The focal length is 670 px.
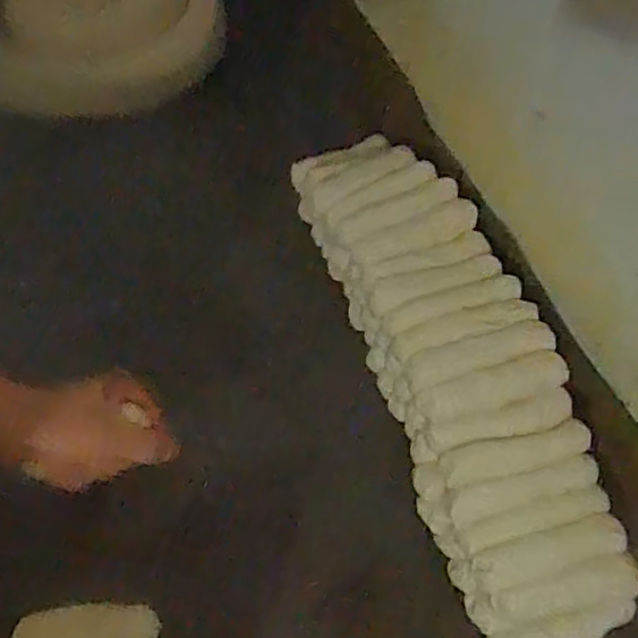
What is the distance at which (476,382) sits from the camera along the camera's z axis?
1.785ft

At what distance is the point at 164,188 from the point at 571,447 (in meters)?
0.510

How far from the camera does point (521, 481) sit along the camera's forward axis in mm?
525

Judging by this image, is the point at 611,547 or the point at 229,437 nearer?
the point at 611,547

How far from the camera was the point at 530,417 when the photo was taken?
1.783 feet

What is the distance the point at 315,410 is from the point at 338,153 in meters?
0.278

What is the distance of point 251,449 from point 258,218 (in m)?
0.279

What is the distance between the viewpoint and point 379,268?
603 millimetres

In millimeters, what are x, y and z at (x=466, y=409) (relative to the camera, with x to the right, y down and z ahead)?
(116, 72, 536)

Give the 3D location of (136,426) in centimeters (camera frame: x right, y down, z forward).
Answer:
(-12.8, 7.5, 46.8)

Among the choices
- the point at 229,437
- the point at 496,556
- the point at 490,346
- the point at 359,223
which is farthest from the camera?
the point at 229,437

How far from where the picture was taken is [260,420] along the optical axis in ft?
2.304

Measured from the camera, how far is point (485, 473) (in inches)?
20.60

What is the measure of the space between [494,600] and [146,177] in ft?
1.844

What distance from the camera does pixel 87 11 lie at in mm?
724

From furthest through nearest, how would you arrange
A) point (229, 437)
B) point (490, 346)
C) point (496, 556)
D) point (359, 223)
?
point (229, 437), point (359, 223), point (490, 346), point (496, 556)

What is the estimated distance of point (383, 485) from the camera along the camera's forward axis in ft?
2.118

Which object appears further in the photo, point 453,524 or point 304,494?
point 304,494

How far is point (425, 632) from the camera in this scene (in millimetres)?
552

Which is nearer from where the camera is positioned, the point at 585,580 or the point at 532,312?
the point at 585,580

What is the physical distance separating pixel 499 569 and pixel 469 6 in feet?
1.638

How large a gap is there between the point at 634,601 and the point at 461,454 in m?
0.173

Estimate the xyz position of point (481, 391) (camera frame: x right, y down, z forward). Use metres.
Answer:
(0.129, 0.058, 0.543)
